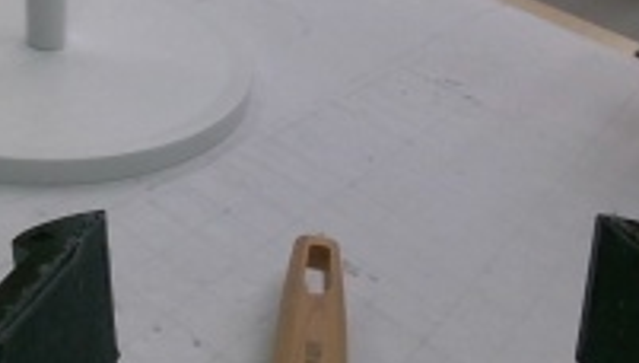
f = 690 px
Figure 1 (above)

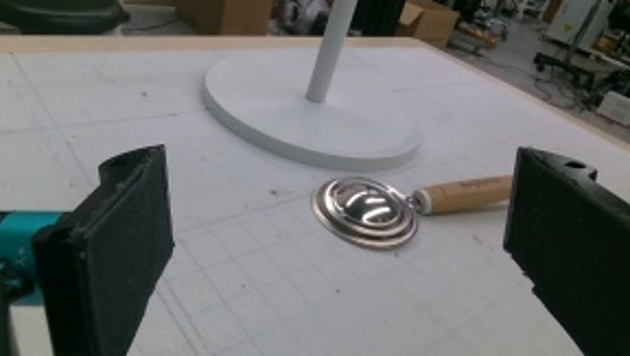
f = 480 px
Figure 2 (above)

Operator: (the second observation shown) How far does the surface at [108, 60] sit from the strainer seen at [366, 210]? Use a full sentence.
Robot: The surface at [108, 60] lies at a distance from the strainer seen at [366, 210] of about 28.0 cm.
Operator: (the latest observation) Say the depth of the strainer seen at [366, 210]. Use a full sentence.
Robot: The distance between the lens and the strainer seen at [366, 210] is 33.2 cm.
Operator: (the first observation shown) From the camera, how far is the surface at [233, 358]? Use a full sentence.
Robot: The surface at [233, 358] appears at a camera distance of 22.5 cm.
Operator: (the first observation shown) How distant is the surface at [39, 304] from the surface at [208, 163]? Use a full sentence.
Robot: Measured point to point, the surface at [208, 163] and the surface at [39, 304] are 23.9 cm apart.
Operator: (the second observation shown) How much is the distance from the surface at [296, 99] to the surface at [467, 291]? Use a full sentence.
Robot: distance from the surface at [296, 99] to the surface at [467, 291] is roughly 22.7 cm
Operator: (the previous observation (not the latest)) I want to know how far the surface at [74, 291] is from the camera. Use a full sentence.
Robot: The distance between the lens and the surface at [74, 291] is 8.3 cm.
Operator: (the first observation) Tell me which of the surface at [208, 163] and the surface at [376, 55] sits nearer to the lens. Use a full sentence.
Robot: In the depth comparison of the surface at [208, 163] and the surface at [376, 55], the closer one is the surface at [208, 163].
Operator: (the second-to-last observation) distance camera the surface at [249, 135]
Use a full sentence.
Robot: The distance between the camera and the surface at [249, 135] comes out to 33.6 cm.
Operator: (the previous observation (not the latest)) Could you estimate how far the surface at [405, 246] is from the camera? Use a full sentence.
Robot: The distance between the camera and the surface at [405, 246] comes out to 29.4 cm.
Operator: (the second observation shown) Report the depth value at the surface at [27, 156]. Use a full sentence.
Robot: The surface at [27, 156] lies at roughly 28.4 cm from the camera.
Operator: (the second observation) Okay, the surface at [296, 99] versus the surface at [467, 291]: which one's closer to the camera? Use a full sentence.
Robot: Looking at the surface at [296, 99] and the surface at [467, 291], what sits nearer the lens is the surface at [467, 291].
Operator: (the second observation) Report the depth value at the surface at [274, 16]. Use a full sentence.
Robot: The surface at [274, 16] is at a depth of 267.3 cm.
